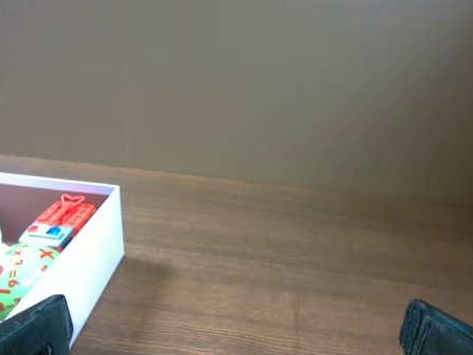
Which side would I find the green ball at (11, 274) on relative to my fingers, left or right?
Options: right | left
left
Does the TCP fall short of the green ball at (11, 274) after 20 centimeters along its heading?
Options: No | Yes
No
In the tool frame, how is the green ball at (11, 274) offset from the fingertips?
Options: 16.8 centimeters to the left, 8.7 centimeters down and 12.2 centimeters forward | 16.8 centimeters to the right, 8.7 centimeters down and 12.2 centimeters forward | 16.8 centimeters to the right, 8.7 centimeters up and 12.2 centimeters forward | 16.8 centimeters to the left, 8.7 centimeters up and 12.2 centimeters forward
16.8 centimeters to the left, 8.7 centimeters down and 12.2 centimeters forward
